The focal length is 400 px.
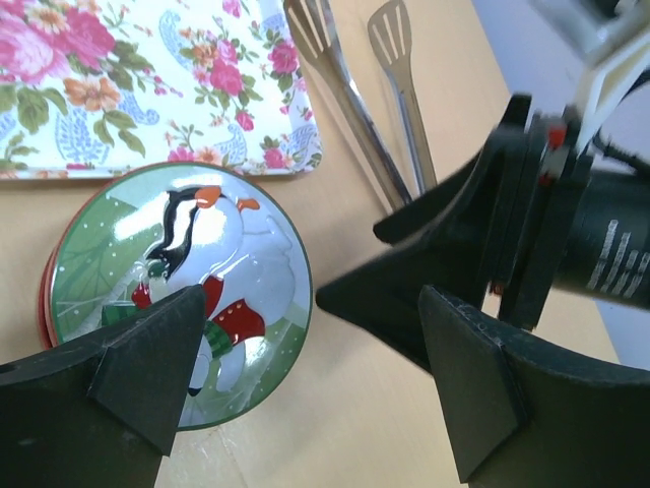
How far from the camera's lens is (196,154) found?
0.23m

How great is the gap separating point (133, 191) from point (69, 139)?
65 mm

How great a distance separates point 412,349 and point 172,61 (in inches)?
8.27

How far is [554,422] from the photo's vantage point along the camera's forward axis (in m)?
0.07

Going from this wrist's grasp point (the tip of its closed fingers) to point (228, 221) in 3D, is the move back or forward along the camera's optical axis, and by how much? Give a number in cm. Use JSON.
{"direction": "forward", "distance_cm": 2.5}

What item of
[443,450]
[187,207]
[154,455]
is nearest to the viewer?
[154,455]

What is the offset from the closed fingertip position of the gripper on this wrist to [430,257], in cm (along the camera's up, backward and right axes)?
(1.3, -0.3, 4.5)

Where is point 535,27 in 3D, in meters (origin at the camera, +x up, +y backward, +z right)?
(0.319, -0.566, 0.300)

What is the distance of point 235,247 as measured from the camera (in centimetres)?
17.4

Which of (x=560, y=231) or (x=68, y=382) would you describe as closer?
(x=68, y=382)

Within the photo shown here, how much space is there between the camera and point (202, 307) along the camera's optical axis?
150 mm

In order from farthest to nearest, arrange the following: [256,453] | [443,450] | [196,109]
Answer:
[443,450] > [196,109] > [256,453]

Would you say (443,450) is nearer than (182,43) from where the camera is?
No

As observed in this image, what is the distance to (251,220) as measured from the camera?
18.2 cm

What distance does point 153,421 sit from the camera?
0.347 feet

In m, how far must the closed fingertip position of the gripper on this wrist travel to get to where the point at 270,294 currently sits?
0.04

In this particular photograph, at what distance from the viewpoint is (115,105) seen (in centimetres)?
20.4

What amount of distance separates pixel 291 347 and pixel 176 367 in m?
0.07

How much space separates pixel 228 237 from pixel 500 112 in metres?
0.51

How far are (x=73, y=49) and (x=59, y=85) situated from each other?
0.93 inches

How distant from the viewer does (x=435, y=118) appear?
1.402 ft

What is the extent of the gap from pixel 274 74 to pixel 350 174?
92 mm

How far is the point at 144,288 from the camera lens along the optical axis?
0.487 feet

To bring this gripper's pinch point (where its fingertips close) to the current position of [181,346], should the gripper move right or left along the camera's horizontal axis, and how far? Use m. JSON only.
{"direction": "left", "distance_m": 0.041}

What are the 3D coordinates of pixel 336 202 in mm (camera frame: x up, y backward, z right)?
(35, -297, 7)

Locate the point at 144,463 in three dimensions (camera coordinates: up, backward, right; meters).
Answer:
(-0.055, -0.101, -0.047)

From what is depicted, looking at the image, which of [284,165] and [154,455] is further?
[284,165]
